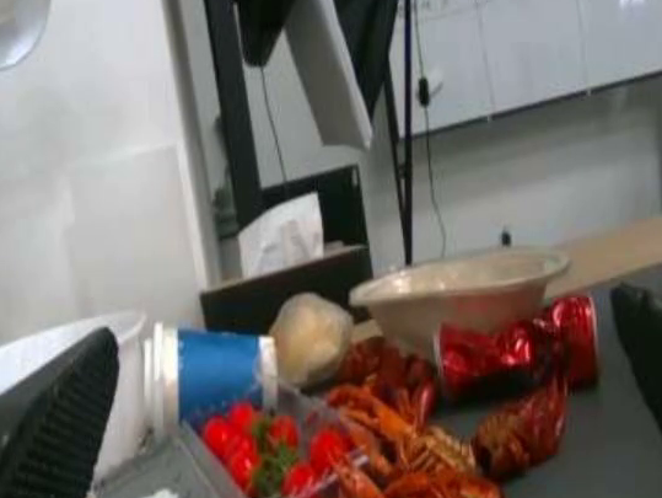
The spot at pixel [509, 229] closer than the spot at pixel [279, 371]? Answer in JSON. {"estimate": false}
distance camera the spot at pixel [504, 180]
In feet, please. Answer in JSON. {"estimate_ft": 11}
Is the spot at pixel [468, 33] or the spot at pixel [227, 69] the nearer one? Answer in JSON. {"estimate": "spot at pixel [227, 69]"}
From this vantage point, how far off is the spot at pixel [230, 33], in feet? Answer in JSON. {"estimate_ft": 3}
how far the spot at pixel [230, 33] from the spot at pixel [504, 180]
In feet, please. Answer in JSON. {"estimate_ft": 8}
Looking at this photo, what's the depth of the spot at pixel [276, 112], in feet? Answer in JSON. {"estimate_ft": 10}
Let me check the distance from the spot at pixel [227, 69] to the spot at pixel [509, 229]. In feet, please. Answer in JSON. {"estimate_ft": 8}
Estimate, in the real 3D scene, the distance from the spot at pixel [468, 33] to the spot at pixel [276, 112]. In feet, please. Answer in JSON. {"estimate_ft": 3}
